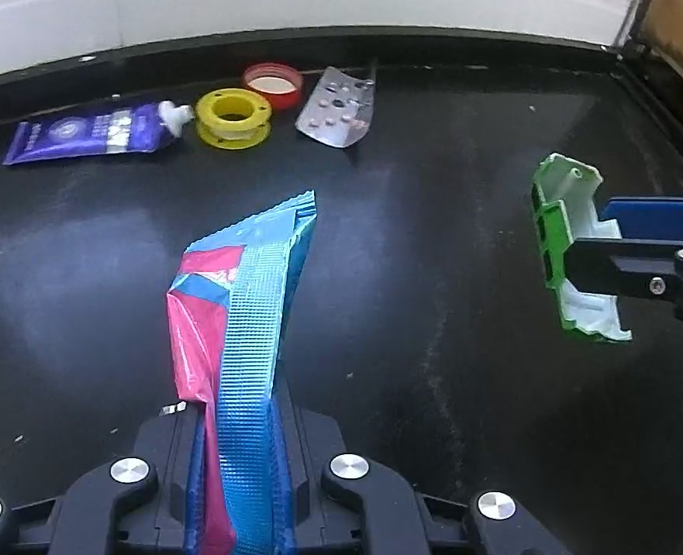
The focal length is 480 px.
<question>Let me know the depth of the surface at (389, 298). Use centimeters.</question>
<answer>29.3 cm.</answer>
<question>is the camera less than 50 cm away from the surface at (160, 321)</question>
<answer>Yes.</answer>
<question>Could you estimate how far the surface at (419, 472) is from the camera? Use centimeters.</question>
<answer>23.7 cm.</answer>
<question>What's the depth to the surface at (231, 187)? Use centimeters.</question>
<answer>31.6 cm.</answer>
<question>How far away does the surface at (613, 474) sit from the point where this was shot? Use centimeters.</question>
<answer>25.7 cm.</answer>
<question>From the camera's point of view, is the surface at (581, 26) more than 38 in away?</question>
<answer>No.</answer>
